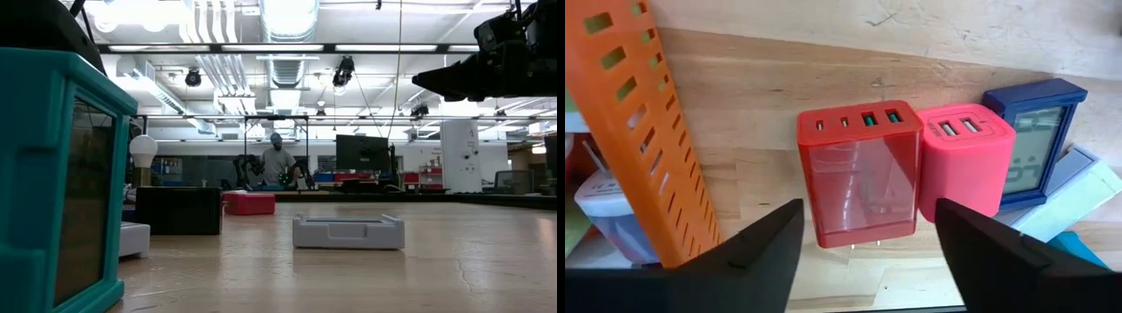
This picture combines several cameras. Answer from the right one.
Query: Relative to the gripper, is the pink charger near (966, 169) on the left?
Result: no
Query: Figure out whether the navy clock near (1036, 138) lies left or right of the hand. Tell me briefly.
Result: Right, no doubt.
Query: Measure how far the red charger near (859, 177) sits above or below the gripper's centerline in the wrist view. Tell me briefly.
Result: Moving 13 mm up aligns it.
Query: how far sideways is the red charger near (859, 177) from the tool tip
Tell me briefly.
Result: Best guess: 5 mm left.
Query: What is the forward (approach-axis) distance from the jaw tips to the navy clock near (1036, 138)? Tell me briefly.
Result: About 20 mm, forward only.
